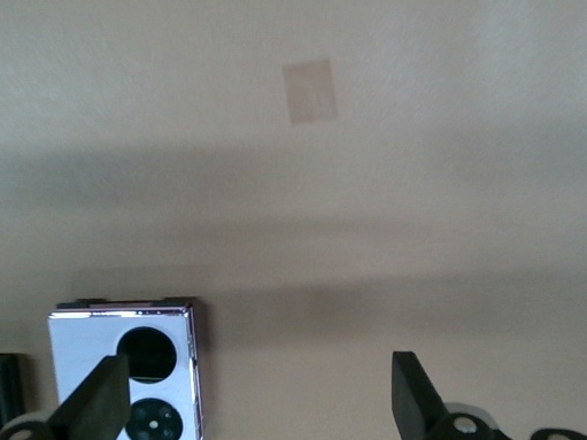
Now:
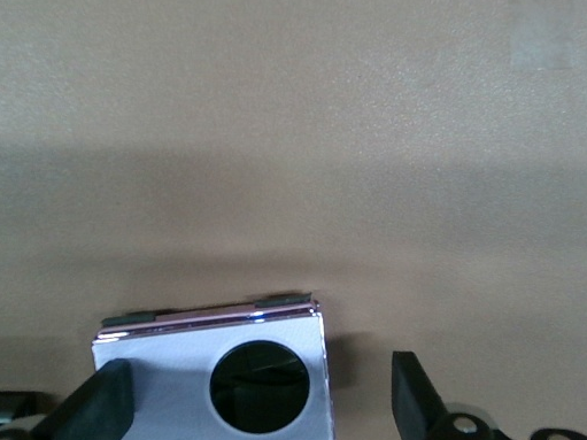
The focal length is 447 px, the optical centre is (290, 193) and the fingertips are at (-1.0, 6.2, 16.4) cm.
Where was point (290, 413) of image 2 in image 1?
[164, 373]
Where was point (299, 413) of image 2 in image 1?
[170, 373]
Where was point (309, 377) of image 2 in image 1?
[176, 351]
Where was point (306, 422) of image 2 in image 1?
[174, 379]
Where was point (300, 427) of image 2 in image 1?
[171, 383]
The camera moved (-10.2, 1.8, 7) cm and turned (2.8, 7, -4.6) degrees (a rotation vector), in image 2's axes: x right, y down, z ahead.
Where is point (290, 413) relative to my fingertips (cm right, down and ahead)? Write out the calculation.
Same point in image 1: (164, 373)
Lens distortion: small
Corrected for the turn = (164, 373) rotated by (-2.8, -7, 4.6) degrees = (83, 394)
Disparity in x = 83 - 290 = -207 px
Pixels from centre = 83 - 290 = -207 px
Depth = (focal length * move right - pixels from centre * move ahead) / disparity = (447 * (-10.2) - (-207) * 7) / (-207) = (-4559.4 - (-1449)) / (-207) = -3110.4 / (-207) = 15.0 cm
Right of the camera = (x - centre x) * depth / focal length = (290 - 290) * 15.0 / 447 = 0.0 cm
Down from the camera = (y - centre y) * depth / focal length = (413 - 193) * 15.0 / 447 = 7.4 cm
From the fingertips = (right, down, depth) - fingertips = (0.0, 7.4, 15.0) - (-1.0, 6.2, 16.4) = (1.0, 1.2, -1.4) cm
Between the fingers? maybe
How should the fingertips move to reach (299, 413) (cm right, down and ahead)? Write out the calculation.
Same point in image 1: (170, 373)
Lens distortion: small
Corrected for the turn = (170, 373) rotated by (-2.8, -7, 4.6) degrees = (90, 394)
Disparity in x = 90 - 299 = -209 px
Pixels from centre = 90 - 290 = -200 px
Depth = (focal length * move right - pixels from centre * move ahead) / disparity = (447 * (-10.2) - (-200) * 7) / (-209) = (-4559.4 - (-1400)) / (-209) = -3159.4 / (-209) = 15.1 cm
Right of the camera = (x - centre x) * depth / focal length = (299 - 290) * 15.1 / 447 = 0.3 cm
Down from the camera = (y - centre y) * depth / focal length = (413 - 193) * 15.1 / 447 = 7.4 cm
From the fingertips = (right, down, depth) - fingertips = (0.3, 7.4, 15.1) - (-1.0, 6.2, 16.4) = (1.3, 1.2, -1.3) cm
Between the fingers? maybe
